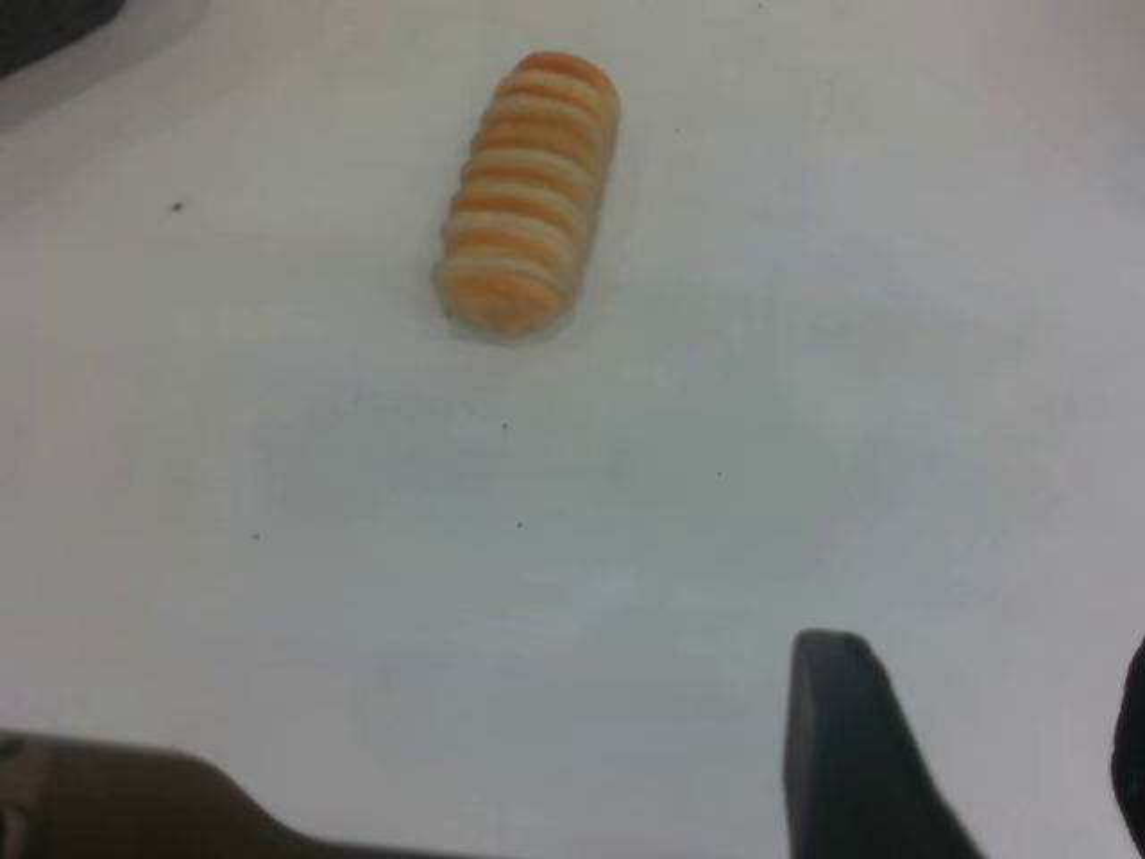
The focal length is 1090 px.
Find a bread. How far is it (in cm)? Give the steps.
Pixel: (519, 231)
Opposite edges: (461, 175), (598, 210)
Apparent span = sqrt((598 - 461)^2 + (210 - 175)^2) = 141 px
Real span ≈ 6.2 cm
Distance = focal length * real span / apparent span = 1090 * 6.2 / 141 = 47.9 cm
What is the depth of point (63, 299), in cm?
48.6
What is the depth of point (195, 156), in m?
0.522
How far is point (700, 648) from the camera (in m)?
0.423
